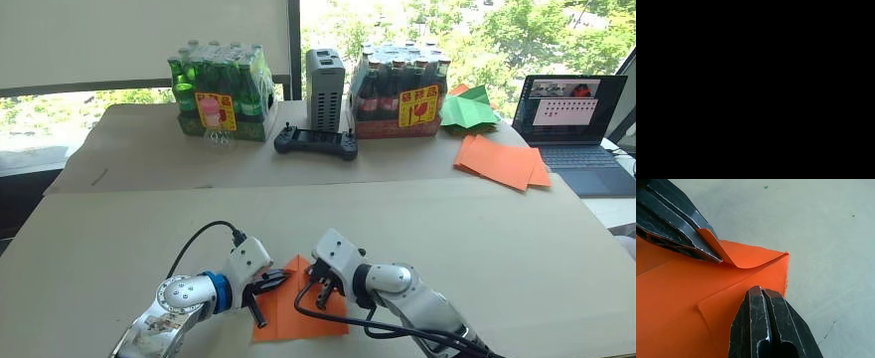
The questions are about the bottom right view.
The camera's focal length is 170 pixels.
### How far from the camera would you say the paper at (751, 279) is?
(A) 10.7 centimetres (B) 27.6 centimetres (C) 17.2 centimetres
A

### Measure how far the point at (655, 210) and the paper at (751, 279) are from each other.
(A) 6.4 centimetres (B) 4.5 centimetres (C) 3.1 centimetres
A

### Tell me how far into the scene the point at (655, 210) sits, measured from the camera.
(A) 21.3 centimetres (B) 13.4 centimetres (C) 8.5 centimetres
C

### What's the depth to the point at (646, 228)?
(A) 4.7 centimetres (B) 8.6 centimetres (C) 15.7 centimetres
B

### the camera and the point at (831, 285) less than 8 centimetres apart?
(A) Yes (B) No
B

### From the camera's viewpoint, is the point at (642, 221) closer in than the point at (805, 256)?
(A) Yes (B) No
A

